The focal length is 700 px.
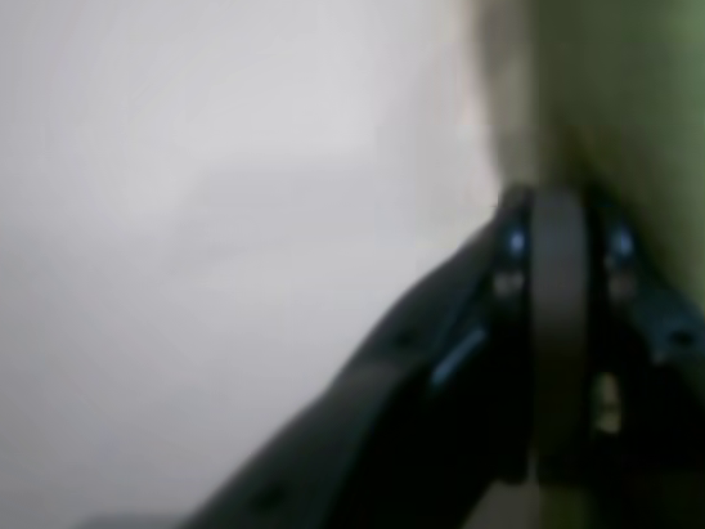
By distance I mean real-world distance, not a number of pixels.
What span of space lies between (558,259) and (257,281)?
44mm

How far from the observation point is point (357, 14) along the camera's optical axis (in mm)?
112

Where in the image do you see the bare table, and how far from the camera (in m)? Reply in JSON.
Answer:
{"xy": [36, 183], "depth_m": 0.115}

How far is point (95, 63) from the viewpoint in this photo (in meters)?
0.115

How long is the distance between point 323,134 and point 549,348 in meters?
0.047

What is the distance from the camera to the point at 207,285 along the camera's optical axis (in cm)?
11.0

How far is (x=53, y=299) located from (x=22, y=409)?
0.016 metres

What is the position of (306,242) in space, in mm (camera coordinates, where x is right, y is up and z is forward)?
(-6, 3, 109)

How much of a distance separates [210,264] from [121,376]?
0.020 m

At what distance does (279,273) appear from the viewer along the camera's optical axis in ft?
0.357

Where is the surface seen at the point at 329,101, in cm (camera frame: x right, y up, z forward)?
(-0.3, 2.5, 11.1)

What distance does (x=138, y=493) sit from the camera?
110 mm

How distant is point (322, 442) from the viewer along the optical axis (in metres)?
0.072

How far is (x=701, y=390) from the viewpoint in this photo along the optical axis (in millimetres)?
69

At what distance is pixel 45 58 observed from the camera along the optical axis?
11.6 centimetres
